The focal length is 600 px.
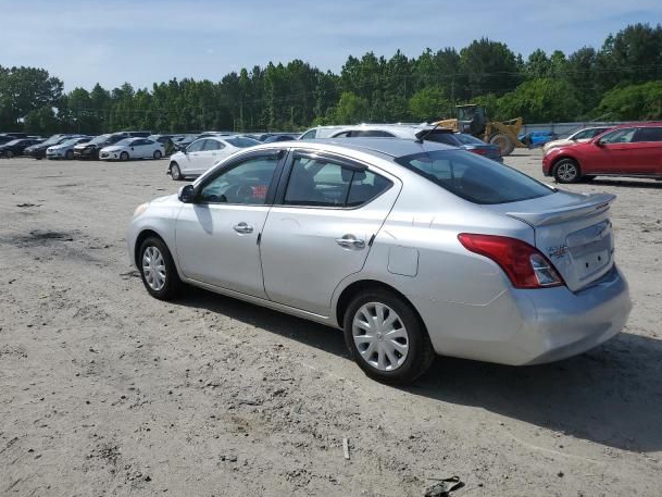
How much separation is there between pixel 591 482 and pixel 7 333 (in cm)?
478

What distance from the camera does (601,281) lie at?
155 inches

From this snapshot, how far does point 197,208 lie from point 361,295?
2119 mm

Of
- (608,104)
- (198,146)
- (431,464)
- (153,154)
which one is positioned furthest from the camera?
(608,104)

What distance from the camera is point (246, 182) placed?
5.16m

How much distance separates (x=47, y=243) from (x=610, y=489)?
8.87m

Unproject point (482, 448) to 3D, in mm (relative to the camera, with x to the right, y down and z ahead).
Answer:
(848, 1123, 3365)

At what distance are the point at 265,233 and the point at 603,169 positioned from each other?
45.2 ft

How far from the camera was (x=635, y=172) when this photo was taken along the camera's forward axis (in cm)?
1549

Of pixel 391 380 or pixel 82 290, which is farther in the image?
pixel 82 290

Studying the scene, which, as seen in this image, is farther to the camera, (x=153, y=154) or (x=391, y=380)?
(x=153, y=154)

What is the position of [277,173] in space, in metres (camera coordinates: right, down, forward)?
(-0.44, -0.61, 4.89)

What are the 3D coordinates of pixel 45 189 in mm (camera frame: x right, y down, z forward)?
(-8874, -1822, 18438)

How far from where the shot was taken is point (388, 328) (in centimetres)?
400

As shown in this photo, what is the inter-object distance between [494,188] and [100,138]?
42.8 m

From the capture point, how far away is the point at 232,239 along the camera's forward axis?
16.5 feet

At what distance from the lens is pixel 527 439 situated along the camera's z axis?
11.3 ft

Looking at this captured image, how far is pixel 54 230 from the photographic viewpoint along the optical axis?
35.0ft

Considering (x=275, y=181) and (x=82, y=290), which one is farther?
(x=82, y=290)

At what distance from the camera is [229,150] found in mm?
20410

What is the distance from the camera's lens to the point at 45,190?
1808 cm

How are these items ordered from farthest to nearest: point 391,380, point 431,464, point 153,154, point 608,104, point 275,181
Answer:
point 608,104 → point 153,154 → point 275,181 → point 391,380 → point 431,464

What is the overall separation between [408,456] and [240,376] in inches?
59.7
